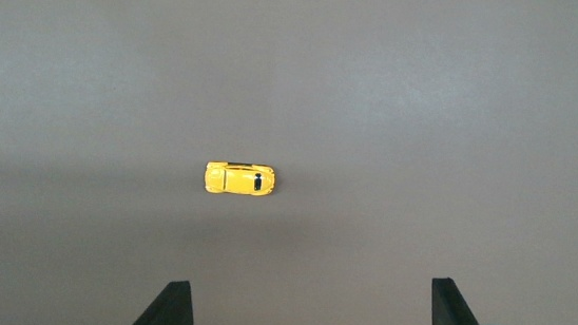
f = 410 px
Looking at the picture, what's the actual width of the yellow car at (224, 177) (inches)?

1.7 in wide.

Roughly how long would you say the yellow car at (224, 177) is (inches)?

Maybe 4.1 in.

